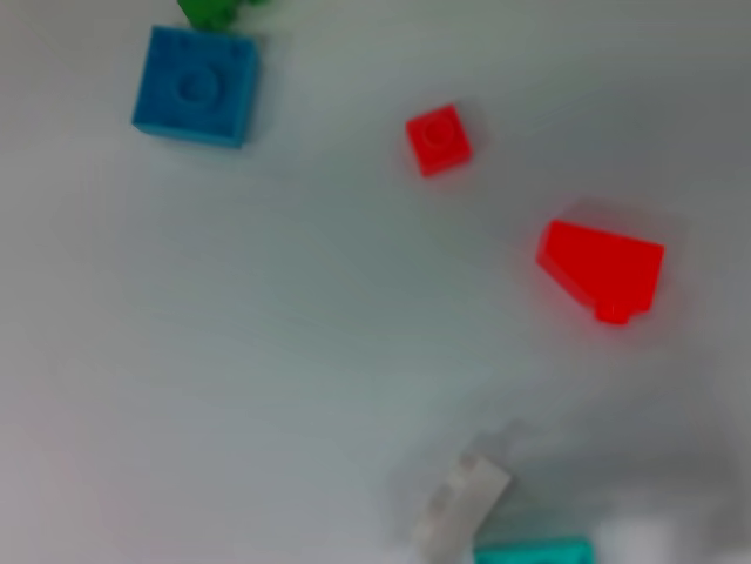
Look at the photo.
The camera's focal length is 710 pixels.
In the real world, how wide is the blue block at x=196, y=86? 3.4 centimeters
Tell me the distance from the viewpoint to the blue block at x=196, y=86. 21.9 centimeters
